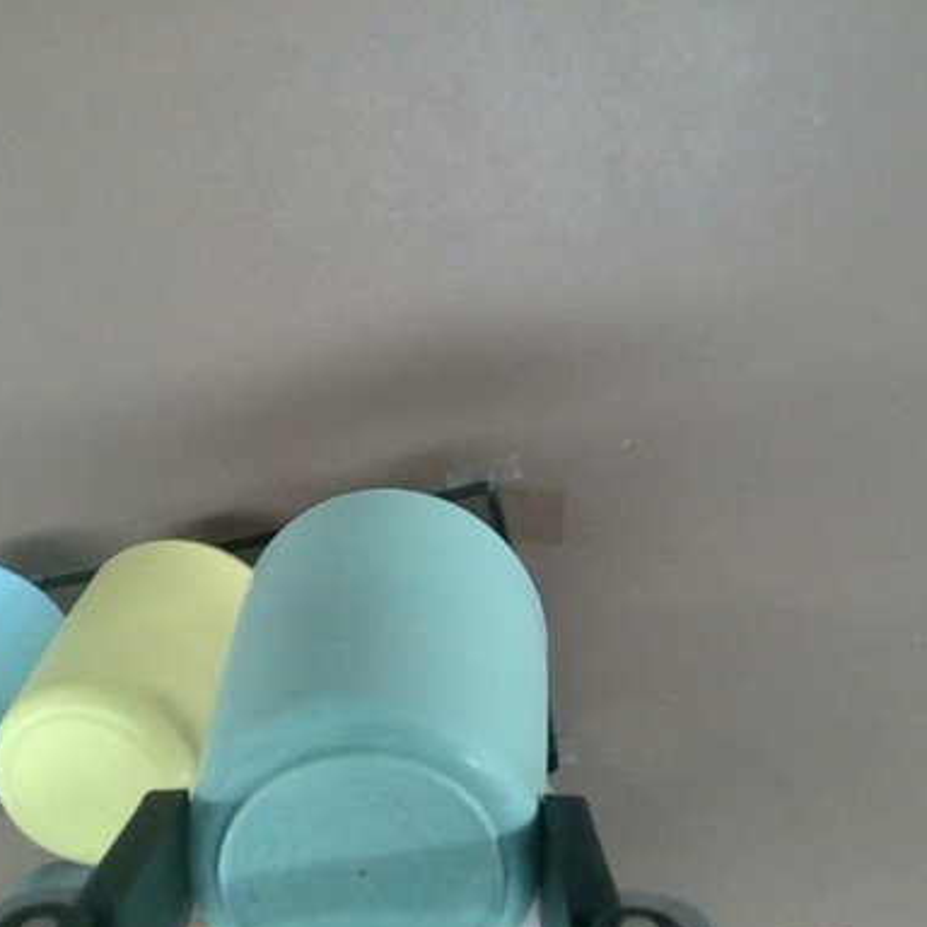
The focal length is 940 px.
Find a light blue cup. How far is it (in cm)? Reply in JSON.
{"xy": [370, 788], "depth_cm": 13.5}
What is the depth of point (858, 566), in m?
0.384
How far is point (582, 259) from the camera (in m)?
0.355
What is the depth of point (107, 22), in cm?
34.0
